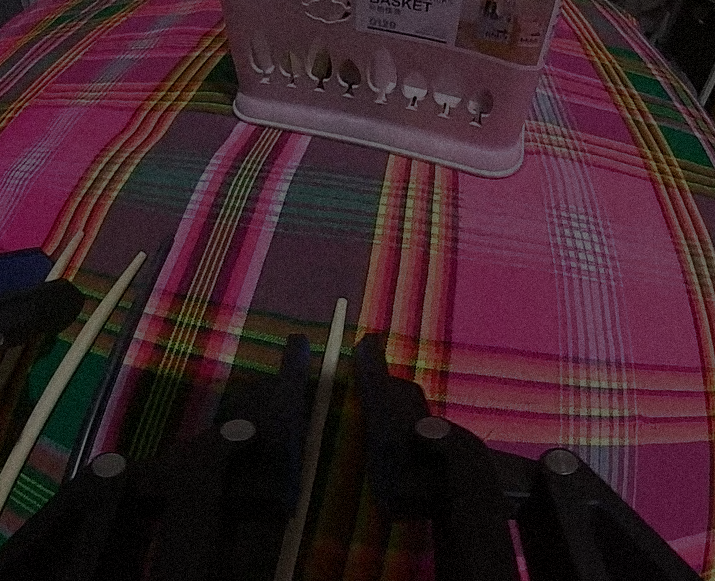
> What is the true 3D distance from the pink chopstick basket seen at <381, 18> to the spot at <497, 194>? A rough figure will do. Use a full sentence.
Going straight from the pink chopstick basket seen at <381, 18> to the spot at <497, 194> covers 0.09 m.
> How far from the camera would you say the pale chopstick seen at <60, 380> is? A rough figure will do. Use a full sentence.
From where the picture was taken, the pale chopstick seen at <60, 380> is about 0.12 m away.
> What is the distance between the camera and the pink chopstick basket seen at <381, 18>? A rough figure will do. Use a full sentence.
The depth at the pink chopstick basket seen at <381, 18> is 0.13 m.
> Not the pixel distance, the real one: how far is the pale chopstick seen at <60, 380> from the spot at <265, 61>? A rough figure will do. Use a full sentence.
The 3D distance between the pale chopstick seen at <60, 380> and the spot at <265, 61> comes to 0.16 m.
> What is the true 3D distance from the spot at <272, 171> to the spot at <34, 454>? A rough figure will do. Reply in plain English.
Straight-line distance, the spot at <272, 171> to the spot at <34, 454>: 0.15 m.
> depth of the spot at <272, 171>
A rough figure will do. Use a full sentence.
From where the picture was taken, the spot at <272, 171> is about 0.17 m away.
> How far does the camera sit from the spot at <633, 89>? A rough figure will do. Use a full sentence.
The camera is separated from the spot at <633, 89> by 0.23 m.
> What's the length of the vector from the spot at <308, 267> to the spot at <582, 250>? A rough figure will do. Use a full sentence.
The spot at <308, 267> and the spot at <582, 250> are 0.11 m apart.
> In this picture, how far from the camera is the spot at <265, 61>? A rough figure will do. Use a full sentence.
The camera sees the spot at <265, 61> at a depth of 0.16 m.
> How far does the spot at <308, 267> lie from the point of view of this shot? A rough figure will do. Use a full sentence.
The spot at <308, 267> appears at a camera distance of 0.15 m.
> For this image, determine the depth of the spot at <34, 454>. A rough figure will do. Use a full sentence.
The z-distance from the camera to the spot at <34, 454> is 0.10 m.
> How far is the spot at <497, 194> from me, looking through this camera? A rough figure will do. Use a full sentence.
The camera sees the spot at <497, 194> at a depth of 0.17 m.
